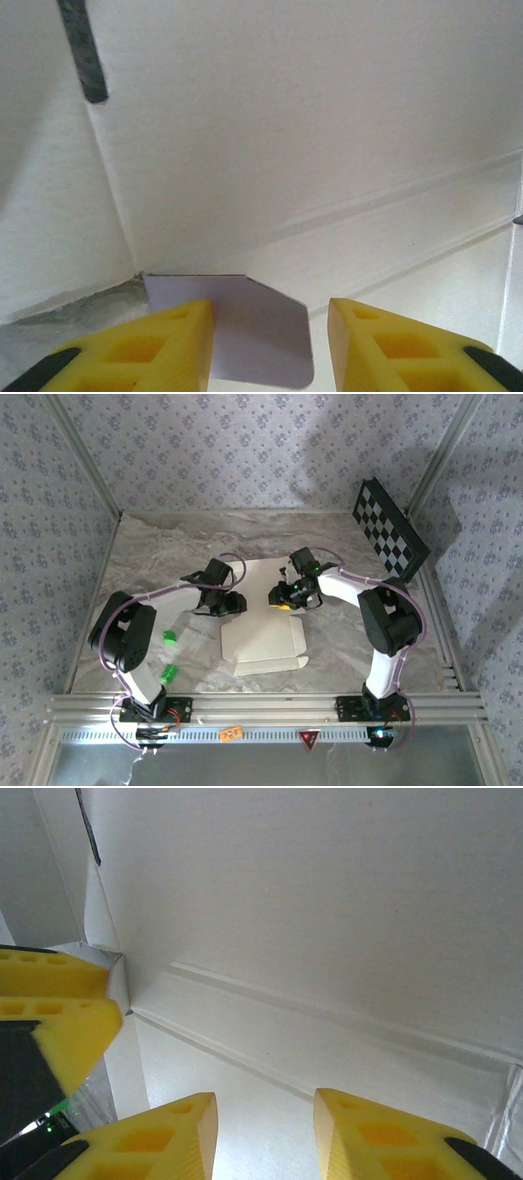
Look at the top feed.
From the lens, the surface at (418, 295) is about 16 cm away.
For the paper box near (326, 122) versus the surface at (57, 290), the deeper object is the paper box near (326, 122).
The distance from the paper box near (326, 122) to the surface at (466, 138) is 8 cm.
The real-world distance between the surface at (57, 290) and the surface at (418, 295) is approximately 16 cm.
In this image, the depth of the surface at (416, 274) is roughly 16 cm.
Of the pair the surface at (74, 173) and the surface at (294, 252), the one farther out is the surface at (294, 252).
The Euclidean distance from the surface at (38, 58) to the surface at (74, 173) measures 3 cm.
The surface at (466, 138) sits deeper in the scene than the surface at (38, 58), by 7 cm.
